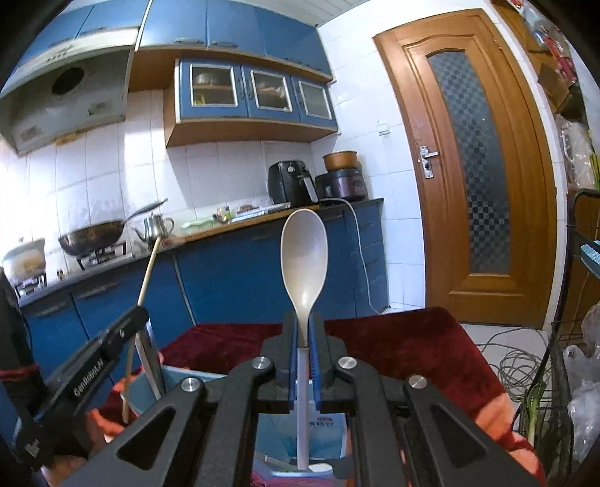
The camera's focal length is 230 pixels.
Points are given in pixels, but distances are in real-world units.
pixel 402,208 / pixel 122,267 distance: 4.7 ft
pixel 349,399 distance from viewpoint: 0.2 ft
nearest pick (pixel 402,208, pixel 266,247): pixel 266,247
3D distance between pixel 266,247 and pixel 349,399: 2.7 ft
deeper object, pixel 122,267 vs pixel 384,250: pixel 384,250
